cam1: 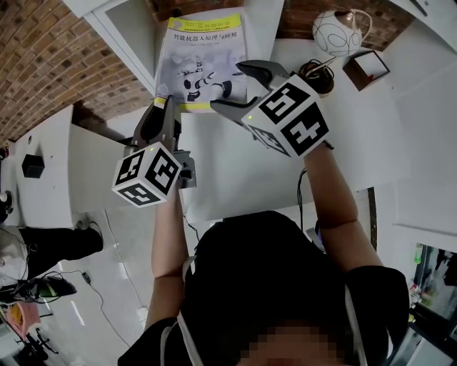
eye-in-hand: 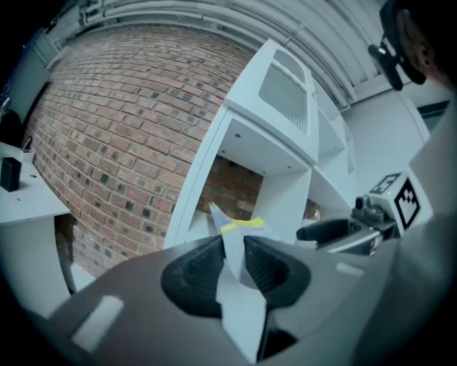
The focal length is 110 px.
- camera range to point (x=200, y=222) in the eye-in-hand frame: 26.5 centimeters
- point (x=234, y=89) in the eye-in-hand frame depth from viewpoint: 18.3 centimeters
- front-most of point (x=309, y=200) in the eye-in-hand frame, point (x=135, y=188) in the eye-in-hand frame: Point (x=135, y=188) in the eye-in-hand frame
